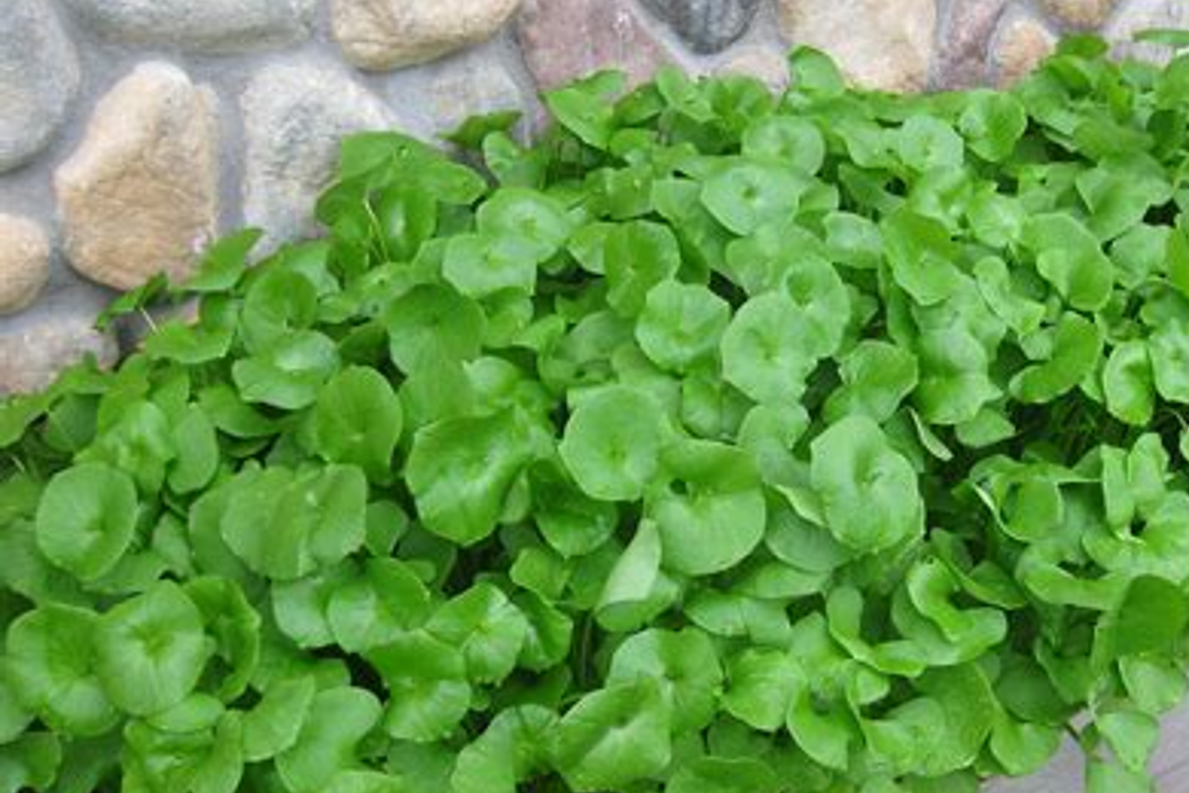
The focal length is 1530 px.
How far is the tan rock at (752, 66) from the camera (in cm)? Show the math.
Opposite edges: (721, 57), (788, 72)
Actual size ~ 8.9 cm
Size in pixels = sqrt((788 - 721)**2 + (72 - 57)**2) = 69 px
Depth = focal length * actual size / size in pixels = 1530 * 8.9 / 69 = 197.3 cm
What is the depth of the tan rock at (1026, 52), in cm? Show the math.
Opposite edges: (996, 82), (1053, 32)
Actual size ~ 10.8 cm
Size in pixels = sqrt((1053 - 996)**2 + (82 - 32)**2) = 76 px
Depth = focal length * actual size / size in pixels = 1530 * 10.8 / 76 = 217.4 cm
